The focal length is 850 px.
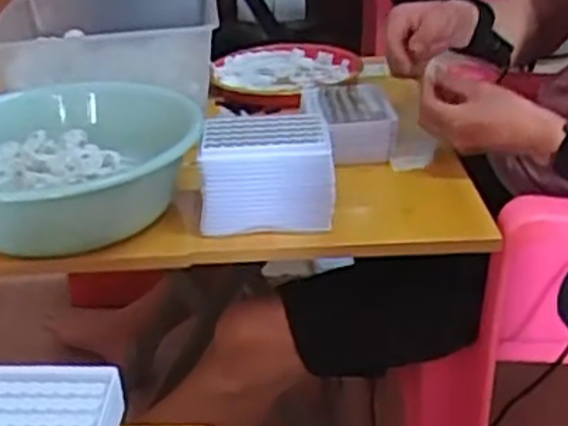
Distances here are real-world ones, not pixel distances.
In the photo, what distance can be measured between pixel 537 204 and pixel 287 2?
2155 mm

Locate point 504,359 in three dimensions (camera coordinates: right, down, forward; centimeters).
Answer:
(24.7, 16.5, 98.4)

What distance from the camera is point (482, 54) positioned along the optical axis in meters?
1.131

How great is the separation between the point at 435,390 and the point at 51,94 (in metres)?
0.580

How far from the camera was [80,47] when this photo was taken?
102.0 centimetres

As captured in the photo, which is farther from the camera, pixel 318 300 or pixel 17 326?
pixel 17 326

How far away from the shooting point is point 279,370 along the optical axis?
3.046ft

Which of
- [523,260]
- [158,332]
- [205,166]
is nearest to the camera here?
[205,166]

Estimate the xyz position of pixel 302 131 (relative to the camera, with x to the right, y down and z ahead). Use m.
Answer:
(0.018, -0.081, 0.844)

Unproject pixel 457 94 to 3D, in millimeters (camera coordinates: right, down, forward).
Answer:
(182, -125, 920)

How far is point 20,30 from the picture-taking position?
1141 mm

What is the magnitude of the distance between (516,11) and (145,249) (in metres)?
0.634

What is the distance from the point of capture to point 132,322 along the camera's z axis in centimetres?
132.1

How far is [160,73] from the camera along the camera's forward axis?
1.100 m

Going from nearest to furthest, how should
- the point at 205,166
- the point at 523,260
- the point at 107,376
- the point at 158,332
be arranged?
1. the point at 107,376
2. the point at 205,166
3. the point at 523,260
4. the point at 158,332

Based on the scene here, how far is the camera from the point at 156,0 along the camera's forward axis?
3.795 ft

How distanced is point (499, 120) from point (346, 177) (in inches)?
6.71

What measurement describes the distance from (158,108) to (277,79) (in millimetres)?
298

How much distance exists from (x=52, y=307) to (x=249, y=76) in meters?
0.558

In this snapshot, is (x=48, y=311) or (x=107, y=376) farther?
(x=48, y=311)

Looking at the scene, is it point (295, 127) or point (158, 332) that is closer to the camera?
point (295, 127)

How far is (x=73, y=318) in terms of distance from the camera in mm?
1485

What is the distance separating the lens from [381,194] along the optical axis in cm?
92.5
